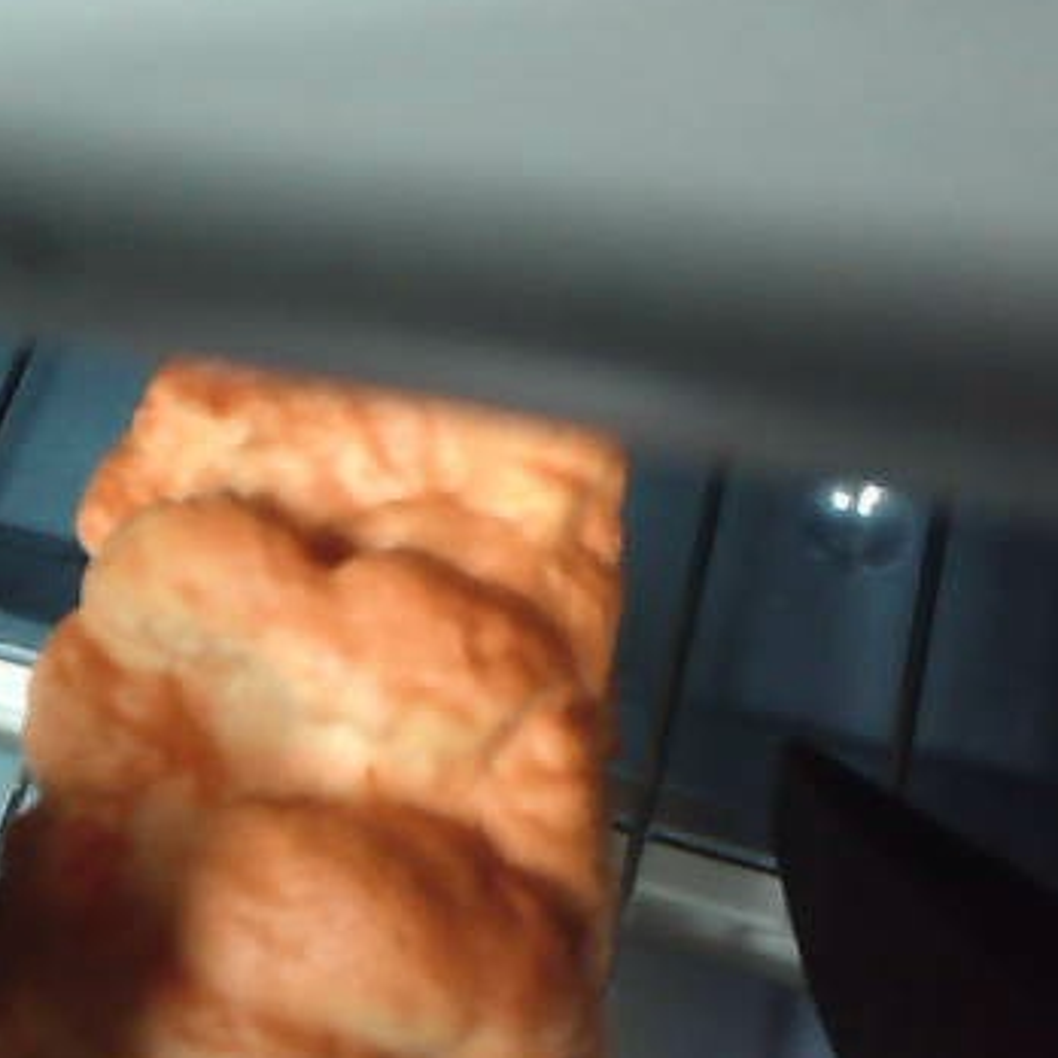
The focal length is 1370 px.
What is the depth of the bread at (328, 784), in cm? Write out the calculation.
Actual span ≈ 4.5 cm
Edge pixels: (36, 778), (601, 790)
Span in pixels = √((601 − 36)² + (790 − 778)²) = 565 px
Distance = focal length × actual span ÷ span in pixels = 1370 × 4.5 ÷ 565 = 10.9 cm
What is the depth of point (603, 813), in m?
0.109
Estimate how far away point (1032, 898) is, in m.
0.093
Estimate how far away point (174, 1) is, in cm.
9.5
